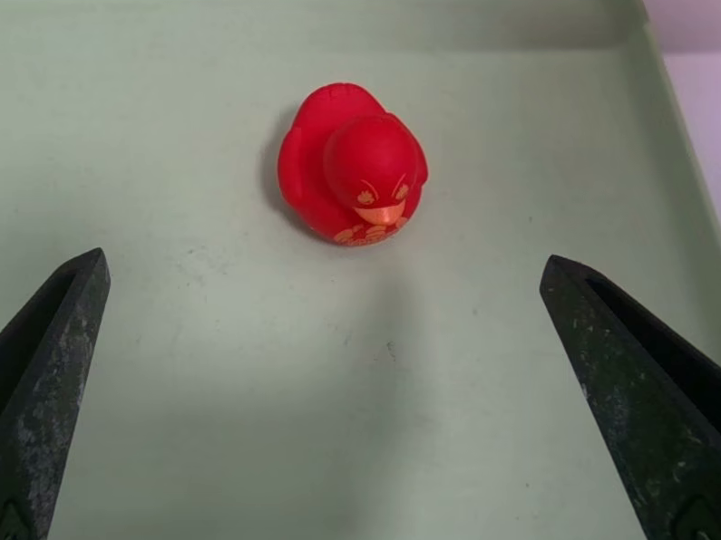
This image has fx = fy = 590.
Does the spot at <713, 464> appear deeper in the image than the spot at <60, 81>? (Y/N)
N

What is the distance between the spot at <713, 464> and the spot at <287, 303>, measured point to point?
Around 125 mm

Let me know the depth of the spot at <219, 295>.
Around 180 mm

